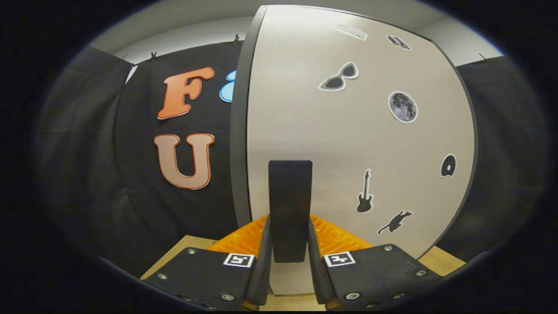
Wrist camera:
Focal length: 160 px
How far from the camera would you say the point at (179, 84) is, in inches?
Somewhere near 23.3 in.

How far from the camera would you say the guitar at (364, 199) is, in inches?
Somewhere near 6.2 in.

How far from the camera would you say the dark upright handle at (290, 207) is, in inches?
Somewhere near 5.0 in.

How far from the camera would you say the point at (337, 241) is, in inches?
Somewhere near 3.6 in.

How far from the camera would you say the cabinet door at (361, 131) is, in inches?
Somewhere near 5.9 in.

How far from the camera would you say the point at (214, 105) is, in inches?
Somewhere near 24.8 in.

